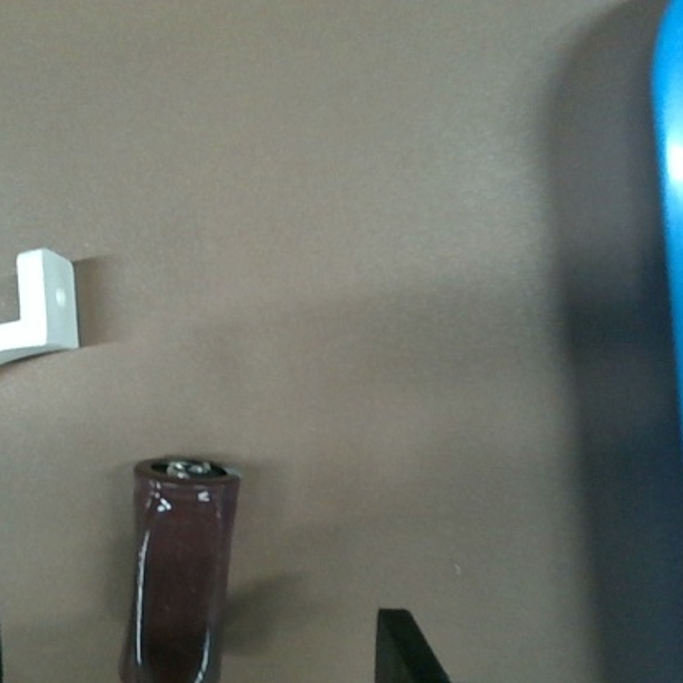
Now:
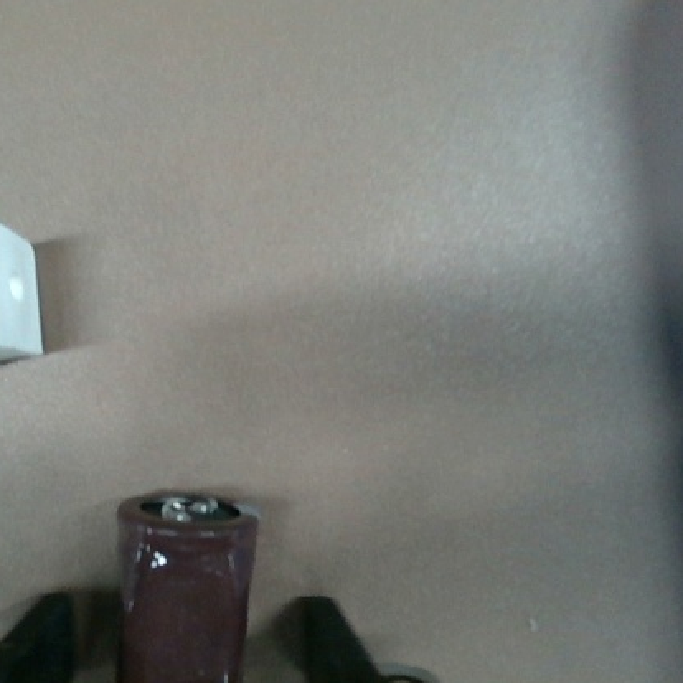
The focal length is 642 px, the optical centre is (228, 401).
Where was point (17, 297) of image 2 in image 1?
[61, 304]
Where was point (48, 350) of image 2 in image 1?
[83, 344]
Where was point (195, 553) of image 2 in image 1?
[191, 501]
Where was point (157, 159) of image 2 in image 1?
[170, 196]
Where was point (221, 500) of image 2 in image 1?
[214, 464]
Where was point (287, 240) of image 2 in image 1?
[271, 262]
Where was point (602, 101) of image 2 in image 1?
[524, 156]
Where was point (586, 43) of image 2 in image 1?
[511, 110]
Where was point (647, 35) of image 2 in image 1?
[560, 105]
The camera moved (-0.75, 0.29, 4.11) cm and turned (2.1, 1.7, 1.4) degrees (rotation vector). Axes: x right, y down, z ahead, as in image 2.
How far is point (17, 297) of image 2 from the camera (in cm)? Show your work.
Match in image 1: (61, 304)
Lens distortion: small
Corrected for the turn = (61, 304) rotated by (-2.1, -1.7, -1.4) degrees = (39, 332)
Disparity in y = 332 - 297 = 35 px
Pixels from centre = 332 - 401 = -69 px
Depth = (focal length * move down - pixels from centre * move ahead) / disparity = (642 * 0.29 - (-69) * 4.11) / 35 = (186.18 - (-283.59)) / 35 = 469.77 / 35 = 13.4 cm
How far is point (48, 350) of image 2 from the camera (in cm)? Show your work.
Match in image 1: (83, 344)
Lens distortion: small
Corrected for the turn = (83, 344) rotated by (-2.1, -1.7, -1.4) degrees = (62, 371)
Disparity in y = 371 - 350 = 21 px
Pixels from centre = 371 - 401 = -30 px
Depth = (focal length * move down - pixels from centre * move ahead) / disparity = (642 * 0.29 - (-30) * 4.11) / 21 = (186.18 - (-123.3)) / 21 = 309.48 / 21 = 14.7 cm
